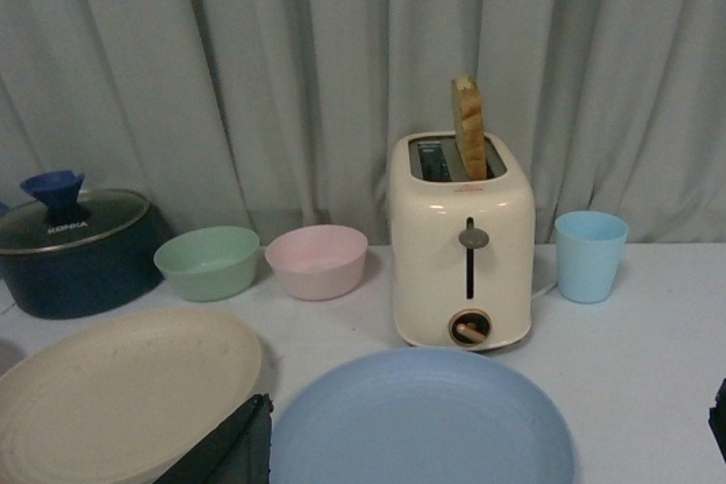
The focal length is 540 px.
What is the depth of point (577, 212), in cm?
62.0
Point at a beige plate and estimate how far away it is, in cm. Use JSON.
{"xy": [97, 412], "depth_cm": 46.1}
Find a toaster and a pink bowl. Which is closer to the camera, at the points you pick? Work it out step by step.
Toaster: pixel (460, 231), depth ~ 45.4 cm
Pink bowl: pixel (331, 276), depth ~ 60.2 cm
Compare the depths: 45.4 < 60.2
Closer: toaster
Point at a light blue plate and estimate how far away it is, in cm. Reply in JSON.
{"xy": [423, 472], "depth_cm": 40.0}
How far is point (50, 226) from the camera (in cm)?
57.9
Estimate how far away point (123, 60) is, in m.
0.58
